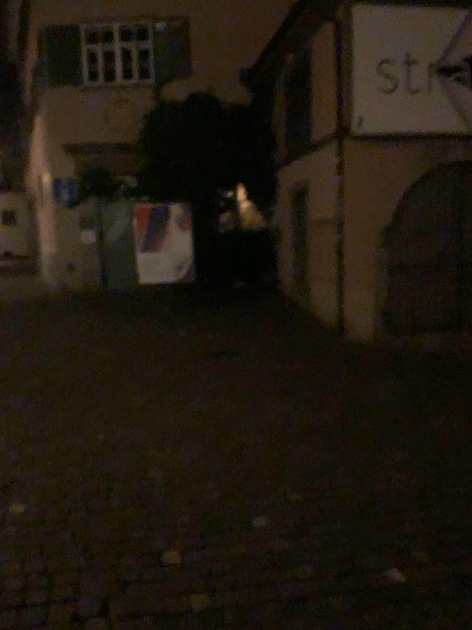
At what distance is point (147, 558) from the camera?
2.54 meters

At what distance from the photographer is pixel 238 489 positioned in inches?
129

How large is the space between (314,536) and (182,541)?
2.27 feet

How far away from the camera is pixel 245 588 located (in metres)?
2.37

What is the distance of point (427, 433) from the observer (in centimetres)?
431

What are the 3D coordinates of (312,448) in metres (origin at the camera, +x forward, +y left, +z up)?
(3.95, -0.57, -1.03)

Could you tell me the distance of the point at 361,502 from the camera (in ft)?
10.4

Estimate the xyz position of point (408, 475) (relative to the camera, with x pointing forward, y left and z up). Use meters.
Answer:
(3.55, -1.15, -1.11)

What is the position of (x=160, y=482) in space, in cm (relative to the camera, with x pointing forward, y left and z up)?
(331, 47, -108)

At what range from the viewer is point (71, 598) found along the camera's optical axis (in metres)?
2.23

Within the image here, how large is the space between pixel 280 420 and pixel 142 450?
1260 mm

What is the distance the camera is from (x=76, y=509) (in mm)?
2943

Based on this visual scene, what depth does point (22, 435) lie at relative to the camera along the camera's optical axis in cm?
396

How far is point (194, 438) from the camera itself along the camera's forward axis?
4.04 metres

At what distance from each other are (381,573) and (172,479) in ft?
4.54
